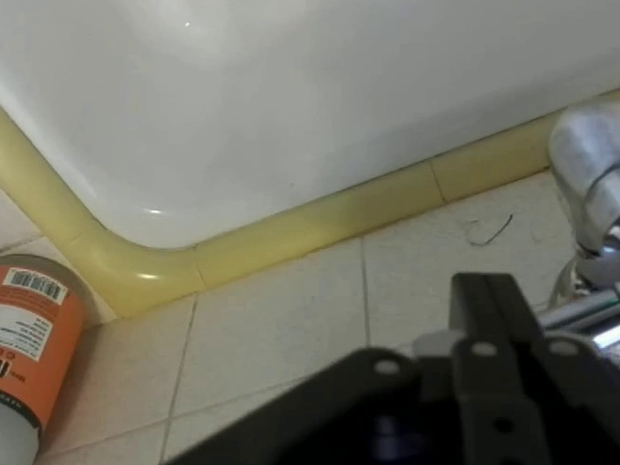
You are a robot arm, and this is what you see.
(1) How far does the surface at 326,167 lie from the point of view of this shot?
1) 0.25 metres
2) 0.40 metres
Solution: 2)
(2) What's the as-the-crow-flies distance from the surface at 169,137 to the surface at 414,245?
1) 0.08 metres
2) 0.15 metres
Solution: 2)
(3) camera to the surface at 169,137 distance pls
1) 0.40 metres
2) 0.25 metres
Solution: 1)
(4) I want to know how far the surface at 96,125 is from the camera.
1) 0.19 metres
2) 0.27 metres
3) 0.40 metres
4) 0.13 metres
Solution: 3)
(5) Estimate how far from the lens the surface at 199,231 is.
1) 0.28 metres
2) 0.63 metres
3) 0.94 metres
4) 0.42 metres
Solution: 4)
